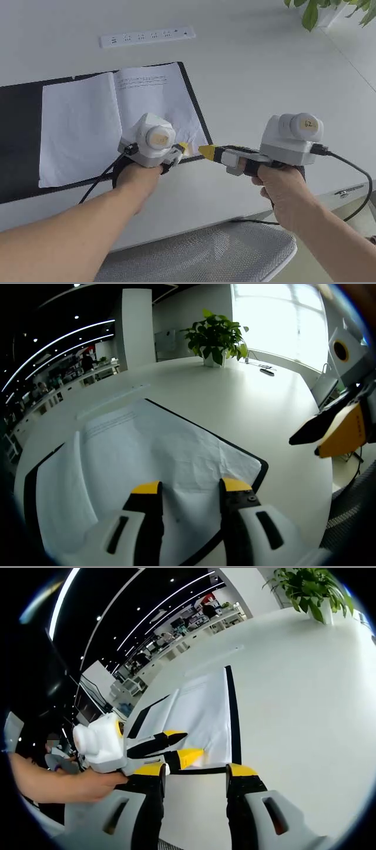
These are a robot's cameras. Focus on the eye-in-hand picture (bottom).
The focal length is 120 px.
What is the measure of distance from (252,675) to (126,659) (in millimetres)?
5562

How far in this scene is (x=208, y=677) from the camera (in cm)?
38.0

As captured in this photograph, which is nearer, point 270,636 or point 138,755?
point 138,755

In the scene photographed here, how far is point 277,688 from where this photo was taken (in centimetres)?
19.9

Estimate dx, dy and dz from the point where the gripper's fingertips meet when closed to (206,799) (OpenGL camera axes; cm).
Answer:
(1.6, -6.8, -2.3)

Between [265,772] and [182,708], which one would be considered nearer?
[265,772]

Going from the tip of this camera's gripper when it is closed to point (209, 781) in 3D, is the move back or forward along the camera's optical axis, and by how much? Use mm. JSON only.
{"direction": "forward", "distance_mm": 44}

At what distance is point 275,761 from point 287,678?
0.17 m

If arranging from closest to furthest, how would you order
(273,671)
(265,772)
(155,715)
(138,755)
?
(265,772)
(138,755)
(273,671)
(155,715)

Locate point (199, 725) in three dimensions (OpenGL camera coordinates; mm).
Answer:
(13, -28, -256)

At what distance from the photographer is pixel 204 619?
3.64m

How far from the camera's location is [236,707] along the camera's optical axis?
0.777 feet

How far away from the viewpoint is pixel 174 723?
0.32m

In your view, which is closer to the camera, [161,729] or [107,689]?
[161,729]

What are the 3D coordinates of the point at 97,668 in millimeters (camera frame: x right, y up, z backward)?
(-3583, 1613, -3437)

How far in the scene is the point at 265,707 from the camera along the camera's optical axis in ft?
0.64

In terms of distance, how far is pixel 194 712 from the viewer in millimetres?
297

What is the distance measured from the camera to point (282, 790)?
9.7 cm

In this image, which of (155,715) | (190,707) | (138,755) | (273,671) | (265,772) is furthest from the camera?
(155,715)

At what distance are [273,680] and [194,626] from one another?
4.25 m

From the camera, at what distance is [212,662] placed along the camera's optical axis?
1.559 ft

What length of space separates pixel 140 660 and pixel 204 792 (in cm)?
522.1

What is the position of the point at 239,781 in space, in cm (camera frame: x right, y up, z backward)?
(3.4, -5.1, -7.7)

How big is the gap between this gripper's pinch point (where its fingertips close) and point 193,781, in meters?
0.08

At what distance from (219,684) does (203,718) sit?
0.373 feet

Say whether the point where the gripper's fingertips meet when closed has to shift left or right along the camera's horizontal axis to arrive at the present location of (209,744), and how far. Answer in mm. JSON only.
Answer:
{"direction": "right", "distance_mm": 24}

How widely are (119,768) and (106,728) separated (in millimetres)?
63
